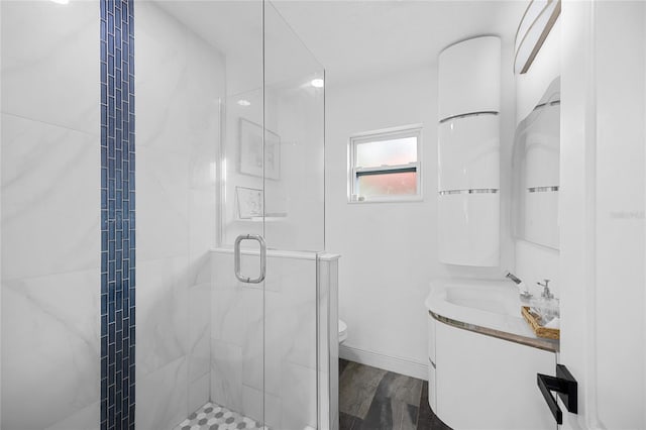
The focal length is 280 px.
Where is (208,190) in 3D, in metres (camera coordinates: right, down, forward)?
(-0.52, -0.11, 1.29)

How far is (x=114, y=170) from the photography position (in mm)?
1083

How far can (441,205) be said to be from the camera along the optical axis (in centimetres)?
210

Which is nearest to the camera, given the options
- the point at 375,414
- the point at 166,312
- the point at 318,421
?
the point at 166,312

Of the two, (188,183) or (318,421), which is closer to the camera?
(188,183)

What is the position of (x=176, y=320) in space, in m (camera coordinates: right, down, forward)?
(-0.67, 0.48, 1.28)

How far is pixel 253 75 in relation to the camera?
1.27 m

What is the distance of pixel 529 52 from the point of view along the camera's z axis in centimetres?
160

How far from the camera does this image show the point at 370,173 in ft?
8.72

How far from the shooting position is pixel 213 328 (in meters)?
1.35

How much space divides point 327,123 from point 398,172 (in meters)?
0.82

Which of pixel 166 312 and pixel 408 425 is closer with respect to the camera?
pixel 166 312

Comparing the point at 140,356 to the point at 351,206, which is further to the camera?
the point at 351,206

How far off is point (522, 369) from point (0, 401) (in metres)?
1.88

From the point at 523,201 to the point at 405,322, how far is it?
4.17 ft

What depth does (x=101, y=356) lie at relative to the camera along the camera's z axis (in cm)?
106

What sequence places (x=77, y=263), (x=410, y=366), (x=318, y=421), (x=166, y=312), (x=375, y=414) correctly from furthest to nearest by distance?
(x=410, y=366) > (x=375, y=414) > (x=318, y=421) > (x=166, y=312) > (x=77, y=263)

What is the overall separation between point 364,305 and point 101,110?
2241 millimetres

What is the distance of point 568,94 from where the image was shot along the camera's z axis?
574 mm

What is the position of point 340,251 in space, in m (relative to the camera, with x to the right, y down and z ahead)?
(0.17, 0.34, 2.64)

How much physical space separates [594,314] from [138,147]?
4.77 ft

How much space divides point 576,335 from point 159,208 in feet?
4.57

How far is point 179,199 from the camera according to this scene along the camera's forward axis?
1254 millimetres
